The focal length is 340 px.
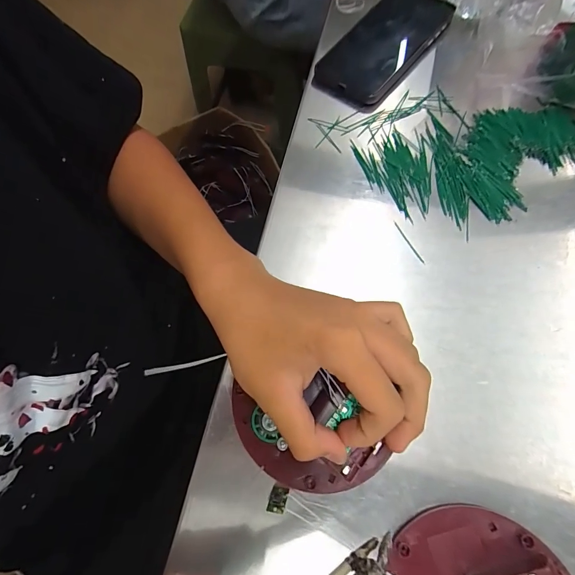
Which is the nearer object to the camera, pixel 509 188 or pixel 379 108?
pixel 509 188

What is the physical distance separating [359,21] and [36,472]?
519mm

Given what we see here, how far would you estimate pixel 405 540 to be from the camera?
0.716 feet

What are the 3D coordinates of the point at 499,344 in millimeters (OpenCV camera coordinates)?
(159, 42, 258)

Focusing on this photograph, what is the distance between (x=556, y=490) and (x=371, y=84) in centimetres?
36.0

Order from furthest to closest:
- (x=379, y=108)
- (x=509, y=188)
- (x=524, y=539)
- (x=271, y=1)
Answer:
(x=271, y=1), (x=379, y=108), (x=509, y=188), (x=524, y=539)

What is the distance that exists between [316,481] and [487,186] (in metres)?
0.278

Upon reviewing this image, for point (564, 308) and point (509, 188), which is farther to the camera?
point (509, 188)

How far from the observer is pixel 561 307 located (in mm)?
262

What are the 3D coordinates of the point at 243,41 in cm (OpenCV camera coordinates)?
(-10.5, -58.3, 76.9)

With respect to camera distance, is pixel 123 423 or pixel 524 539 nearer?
pixel 524 539

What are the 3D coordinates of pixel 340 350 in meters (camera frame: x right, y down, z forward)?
(0.028, 0.033, 0.183)

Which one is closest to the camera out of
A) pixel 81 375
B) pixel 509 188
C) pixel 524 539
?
pixel 524 539

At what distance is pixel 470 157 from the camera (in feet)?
1.014

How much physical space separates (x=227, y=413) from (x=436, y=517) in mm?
219

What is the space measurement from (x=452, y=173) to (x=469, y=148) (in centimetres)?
3.3

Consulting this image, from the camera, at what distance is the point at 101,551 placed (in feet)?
1.122

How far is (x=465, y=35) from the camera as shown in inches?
14.28

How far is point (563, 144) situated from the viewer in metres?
0.309

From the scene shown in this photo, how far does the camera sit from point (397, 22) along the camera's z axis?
13.88 inches

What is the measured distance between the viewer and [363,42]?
1.160 feet

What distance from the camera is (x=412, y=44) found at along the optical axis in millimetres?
345

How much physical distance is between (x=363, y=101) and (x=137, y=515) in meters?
0.475
